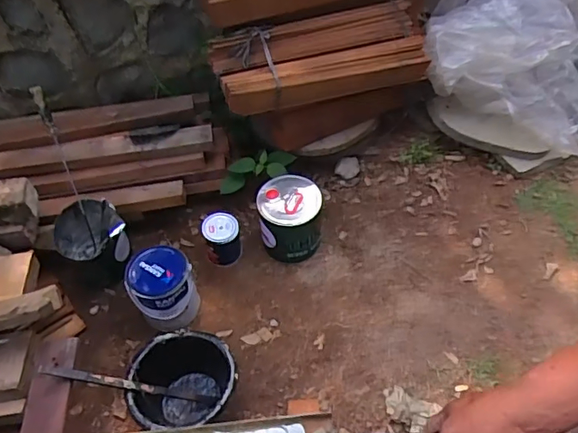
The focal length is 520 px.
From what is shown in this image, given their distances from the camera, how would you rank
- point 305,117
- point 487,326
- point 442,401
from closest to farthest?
point 442,401, point 487,326, point 305,117

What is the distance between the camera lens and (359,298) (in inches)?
59.01

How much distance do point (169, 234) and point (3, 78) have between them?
2.483 feet

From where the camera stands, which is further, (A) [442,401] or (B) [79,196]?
(B) [79,196]

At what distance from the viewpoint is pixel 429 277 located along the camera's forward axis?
1.54 meters

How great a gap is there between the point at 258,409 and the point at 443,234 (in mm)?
773

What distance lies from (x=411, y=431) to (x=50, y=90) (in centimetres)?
154.2

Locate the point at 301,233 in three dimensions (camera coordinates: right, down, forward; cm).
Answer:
(3.6, 4.9, 150.2)

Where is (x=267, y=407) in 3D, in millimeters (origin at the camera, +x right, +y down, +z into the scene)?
(-53, 486, 1314)

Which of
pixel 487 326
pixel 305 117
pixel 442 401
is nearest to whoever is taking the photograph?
pixel 442 401

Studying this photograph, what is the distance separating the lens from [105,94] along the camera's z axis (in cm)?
179.0

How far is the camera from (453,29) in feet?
5.42

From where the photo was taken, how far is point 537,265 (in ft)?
5.09

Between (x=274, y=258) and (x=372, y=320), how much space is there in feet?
1.17

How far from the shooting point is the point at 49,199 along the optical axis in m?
1.55

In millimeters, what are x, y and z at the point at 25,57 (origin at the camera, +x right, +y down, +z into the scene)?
(-853, -513, 1675)

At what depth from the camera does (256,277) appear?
5.152ft

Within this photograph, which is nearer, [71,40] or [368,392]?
[368,392]

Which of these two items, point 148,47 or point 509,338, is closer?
point 509,338

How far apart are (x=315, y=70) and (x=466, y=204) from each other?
670 millimetres

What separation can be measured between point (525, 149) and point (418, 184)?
1.263 ft

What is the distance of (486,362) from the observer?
1.36 meters

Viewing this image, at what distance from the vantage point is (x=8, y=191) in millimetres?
1387
